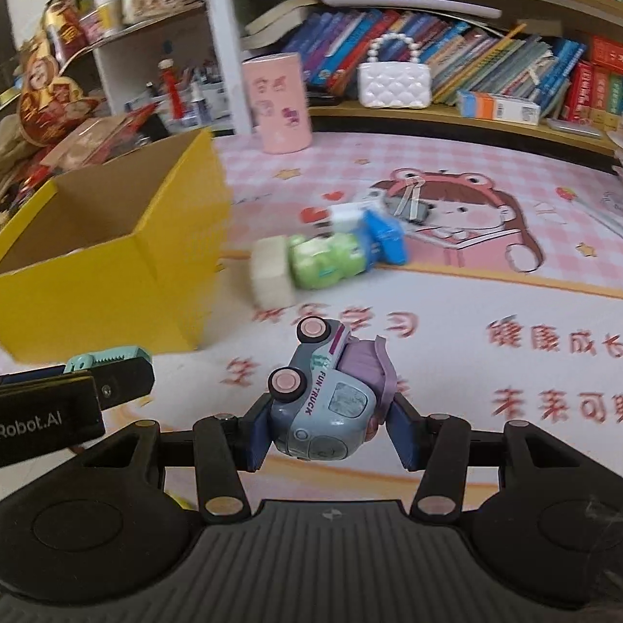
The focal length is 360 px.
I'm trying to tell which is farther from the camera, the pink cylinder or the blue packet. The pink cylinder
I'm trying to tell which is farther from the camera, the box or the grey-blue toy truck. The box
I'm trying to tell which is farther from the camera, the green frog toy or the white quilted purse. The white quilted purse
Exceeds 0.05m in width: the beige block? No
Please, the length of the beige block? 0.063m
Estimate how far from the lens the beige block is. 0.283m
